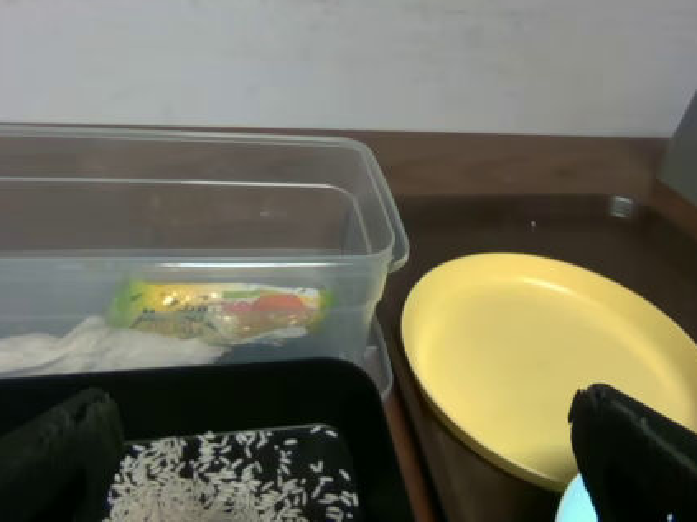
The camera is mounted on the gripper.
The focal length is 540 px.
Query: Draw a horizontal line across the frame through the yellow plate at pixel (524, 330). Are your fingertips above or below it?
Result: In the frame, the fingertips are below the yellow plate at pixel (524, 330).
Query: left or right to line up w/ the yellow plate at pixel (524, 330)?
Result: Confirmed: right.
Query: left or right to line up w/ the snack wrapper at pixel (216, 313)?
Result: Confirmed: left.
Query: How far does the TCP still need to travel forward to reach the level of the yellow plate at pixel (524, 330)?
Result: 0.214 meters more.
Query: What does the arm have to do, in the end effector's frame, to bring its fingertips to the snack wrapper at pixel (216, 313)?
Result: The gripper should go 0.071 meters to the left, 0.105 meters down and 0.179 meters forward.
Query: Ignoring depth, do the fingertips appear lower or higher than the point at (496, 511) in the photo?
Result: The fingertips are higher in the photo.
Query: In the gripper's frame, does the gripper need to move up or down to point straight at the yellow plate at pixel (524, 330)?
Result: In the gripper frame, pointing straight at the yellow plate at pixel (524, 330) requires the gripper to move down.
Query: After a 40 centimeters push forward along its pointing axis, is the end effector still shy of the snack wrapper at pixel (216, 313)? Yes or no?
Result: No.
